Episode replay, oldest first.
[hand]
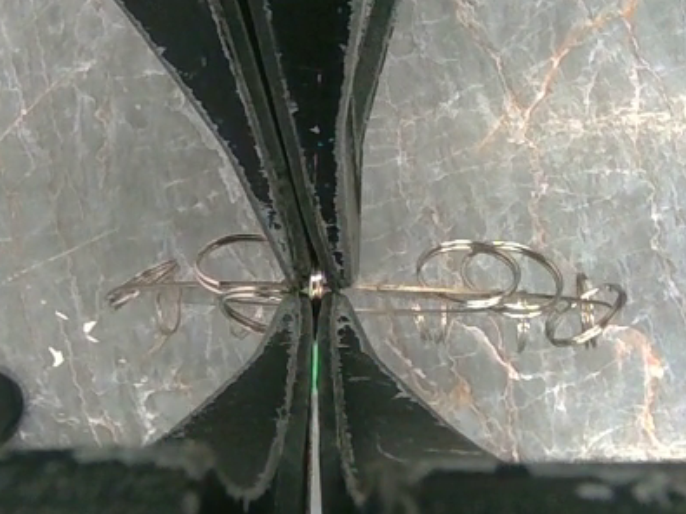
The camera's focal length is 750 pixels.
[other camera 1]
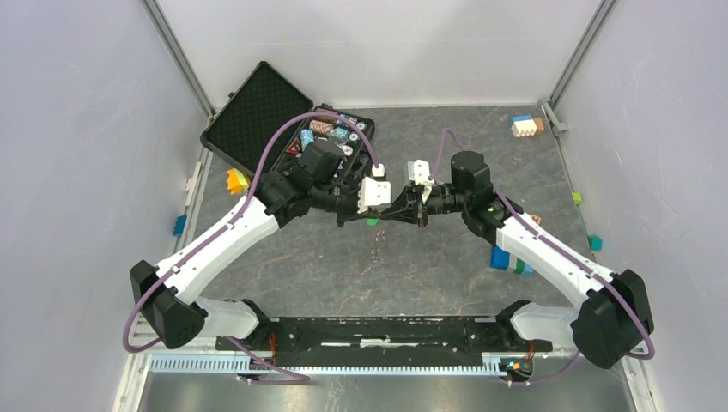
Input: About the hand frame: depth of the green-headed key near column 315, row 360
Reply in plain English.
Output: The distance from the camera to the green-headed key near column 315, row 360 is 11.0 cm.
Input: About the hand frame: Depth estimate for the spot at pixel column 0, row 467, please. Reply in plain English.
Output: Measured from the camera, the spot at pixel column 0, row 467 is 3.4 cm away.
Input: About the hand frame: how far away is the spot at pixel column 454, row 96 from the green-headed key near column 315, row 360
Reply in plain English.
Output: The distance of the green-headed key near column 315, row 360 from the spot at pixel column 454, row 96 is about 29.0 cm.
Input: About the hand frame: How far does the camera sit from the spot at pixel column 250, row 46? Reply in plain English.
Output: The depth of the spot at pixel column 250, row 46 is 10.1 cm.
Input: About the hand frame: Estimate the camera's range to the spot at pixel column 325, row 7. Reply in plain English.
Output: The spot at pixel column 325, row 7 appears at a camera distance of 9.6 cm.
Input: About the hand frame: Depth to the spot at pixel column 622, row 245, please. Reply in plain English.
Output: In camera coordinates, the spot at pixel column 622, row 245 has a depth of 36.3 cm.
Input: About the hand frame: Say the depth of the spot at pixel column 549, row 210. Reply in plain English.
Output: By my estimate, the spot at pixel column 549, row 210 is 36.9 cm from the camera.
